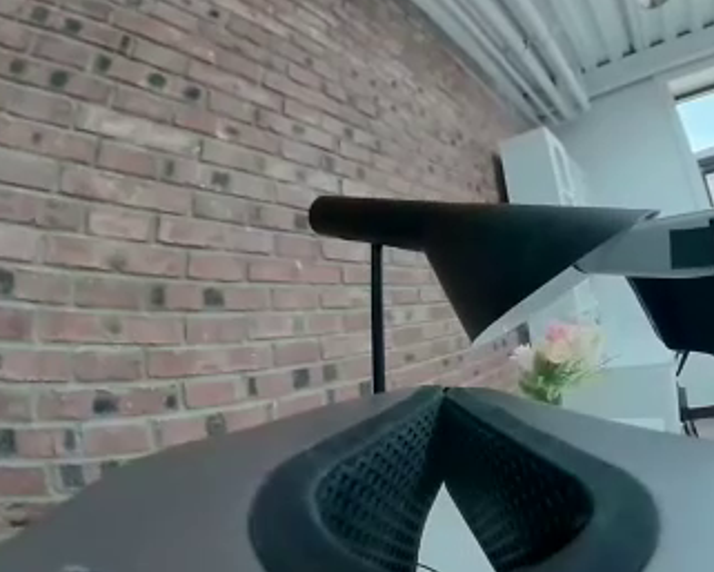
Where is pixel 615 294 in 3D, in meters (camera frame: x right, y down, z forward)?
(1.749, 0.129, 1.902)

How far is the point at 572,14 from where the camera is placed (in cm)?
147.1

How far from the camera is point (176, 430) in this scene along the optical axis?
0.586 m

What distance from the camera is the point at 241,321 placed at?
2.267 feet

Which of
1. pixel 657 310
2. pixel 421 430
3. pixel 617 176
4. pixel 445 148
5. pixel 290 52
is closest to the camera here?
pixel 421 430

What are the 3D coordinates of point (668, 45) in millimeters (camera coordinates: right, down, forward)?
(2360, -1821, 1457)

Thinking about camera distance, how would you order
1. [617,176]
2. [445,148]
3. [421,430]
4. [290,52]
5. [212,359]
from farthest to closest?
[617,176] > [445,148] > [290,52] > [212,359] > [421,430]

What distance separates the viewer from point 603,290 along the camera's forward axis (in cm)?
194.6

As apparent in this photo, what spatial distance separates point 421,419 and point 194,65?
83.4 centimetres

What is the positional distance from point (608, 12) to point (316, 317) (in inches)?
104.15

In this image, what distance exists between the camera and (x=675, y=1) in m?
1.103

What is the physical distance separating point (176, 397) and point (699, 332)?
71.4 cm

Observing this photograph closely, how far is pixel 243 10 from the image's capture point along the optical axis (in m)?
0.706

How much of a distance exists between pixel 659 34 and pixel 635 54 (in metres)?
0.265

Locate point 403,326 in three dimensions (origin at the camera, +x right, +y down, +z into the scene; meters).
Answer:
(0.134, 0.120, 0.996)

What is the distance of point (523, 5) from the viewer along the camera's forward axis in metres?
1.172

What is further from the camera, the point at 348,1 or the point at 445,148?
the point at 445,148

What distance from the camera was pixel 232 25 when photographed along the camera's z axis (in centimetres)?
69.0

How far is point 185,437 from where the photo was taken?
0.594 meters

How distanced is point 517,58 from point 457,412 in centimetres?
224.5

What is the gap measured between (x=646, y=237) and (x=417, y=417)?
0.143 metres

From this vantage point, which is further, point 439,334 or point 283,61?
point 439,334

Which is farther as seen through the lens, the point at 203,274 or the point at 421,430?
the point at 203,274
